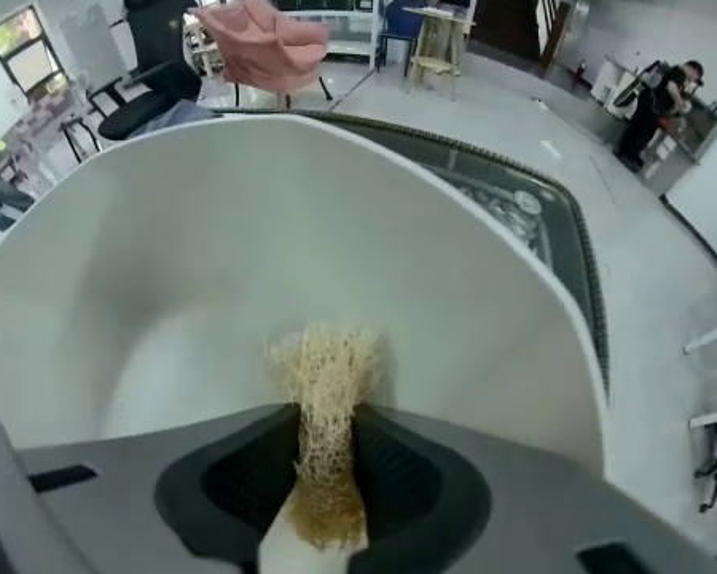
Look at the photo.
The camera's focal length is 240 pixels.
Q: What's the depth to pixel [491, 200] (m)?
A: About 0.232 m from the camera.
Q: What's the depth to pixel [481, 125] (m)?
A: About 1.664 m from the camera.
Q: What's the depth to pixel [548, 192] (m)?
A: About 0.233 m from the camera.
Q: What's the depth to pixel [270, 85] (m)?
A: About 1.178 m from the camera.
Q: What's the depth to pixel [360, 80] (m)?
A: About 1.956 m from the camera.
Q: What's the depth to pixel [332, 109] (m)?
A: About 1.595 m from the camera.
